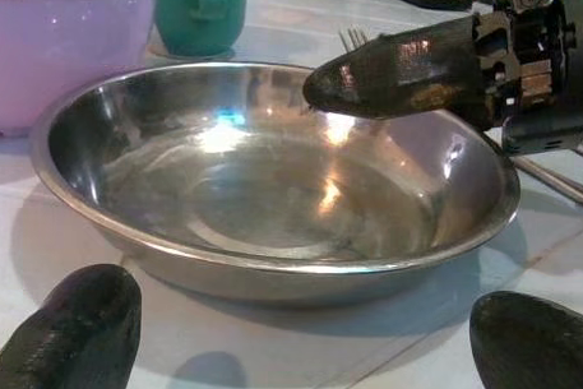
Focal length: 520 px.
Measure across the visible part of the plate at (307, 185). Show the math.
Physical size ~ 13.8 cm
Opposite edges: (35, 168), (519, 200)
Apparent size = sqrt((519 - 35)**2 + (200 - 168)**2) = 485 px
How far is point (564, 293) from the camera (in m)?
0.178
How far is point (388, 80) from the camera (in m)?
0.186
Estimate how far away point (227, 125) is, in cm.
23.2
